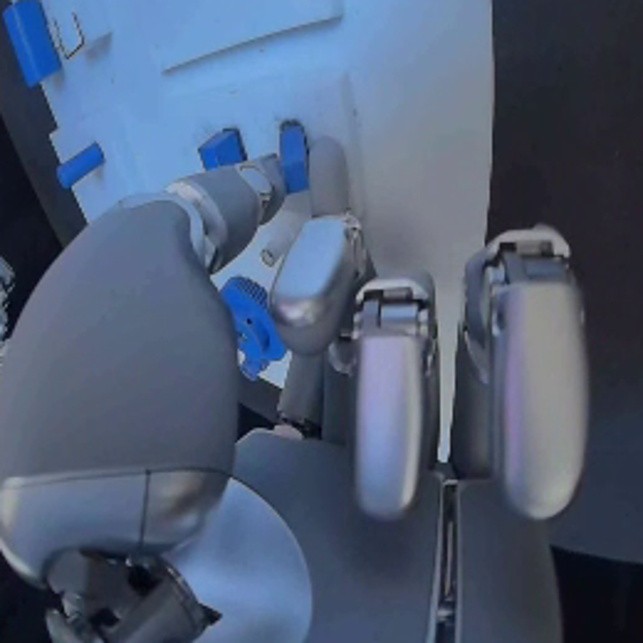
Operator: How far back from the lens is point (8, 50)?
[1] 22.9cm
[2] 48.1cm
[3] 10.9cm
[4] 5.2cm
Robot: 1
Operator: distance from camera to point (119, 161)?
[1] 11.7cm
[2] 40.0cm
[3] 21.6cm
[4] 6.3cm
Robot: 3
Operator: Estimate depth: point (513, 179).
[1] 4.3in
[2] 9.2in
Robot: 1
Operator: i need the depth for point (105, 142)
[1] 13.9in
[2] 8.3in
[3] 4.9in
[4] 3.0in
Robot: 2
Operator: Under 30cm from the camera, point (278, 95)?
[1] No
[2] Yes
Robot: 2
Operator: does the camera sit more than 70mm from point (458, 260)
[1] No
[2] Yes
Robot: 2
